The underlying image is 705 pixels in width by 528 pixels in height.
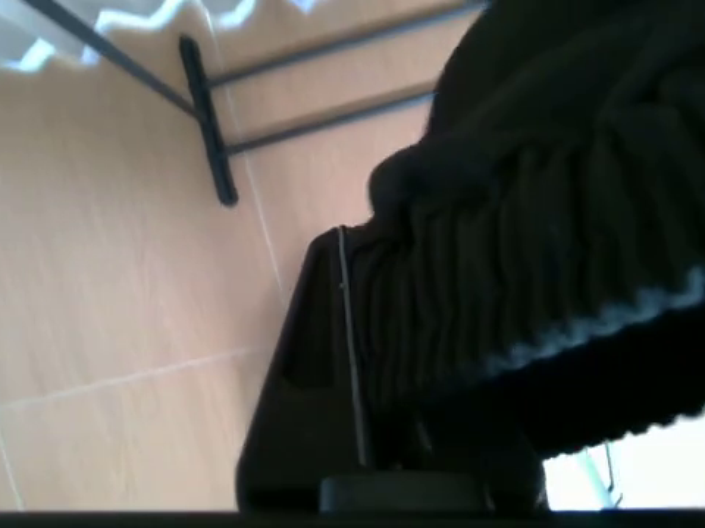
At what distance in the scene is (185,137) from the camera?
1.149 meters

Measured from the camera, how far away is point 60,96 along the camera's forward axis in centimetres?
115.9

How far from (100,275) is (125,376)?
26.2 cm

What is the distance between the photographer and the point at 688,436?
1128mm

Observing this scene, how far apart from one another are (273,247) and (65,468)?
787 mm

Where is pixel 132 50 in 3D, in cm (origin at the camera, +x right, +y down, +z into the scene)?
(-53.1, -51.9, 113.5)

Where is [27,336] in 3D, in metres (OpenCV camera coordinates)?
(-0.831, 0.186, 1.181)

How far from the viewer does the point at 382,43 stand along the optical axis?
1115 mm

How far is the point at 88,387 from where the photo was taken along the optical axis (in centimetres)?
118.0

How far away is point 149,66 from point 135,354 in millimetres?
706

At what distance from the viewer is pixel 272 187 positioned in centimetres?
114.6

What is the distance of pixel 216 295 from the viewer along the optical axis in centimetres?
116.3

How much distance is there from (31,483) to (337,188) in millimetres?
1088

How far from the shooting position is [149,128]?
1153mm

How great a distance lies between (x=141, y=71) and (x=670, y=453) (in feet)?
4.435

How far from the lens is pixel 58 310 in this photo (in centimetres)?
117.7

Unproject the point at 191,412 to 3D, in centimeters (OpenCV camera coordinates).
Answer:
(-39.9, 36.9, 117.6)

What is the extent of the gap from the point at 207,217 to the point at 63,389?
579 millimetres
